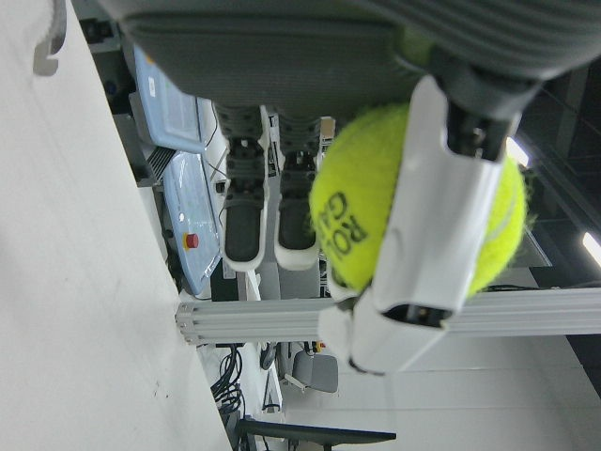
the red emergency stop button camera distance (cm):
82.2
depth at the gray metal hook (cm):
41.3
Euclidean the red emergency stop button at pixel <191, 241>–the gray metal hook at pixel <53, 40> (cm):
45.9
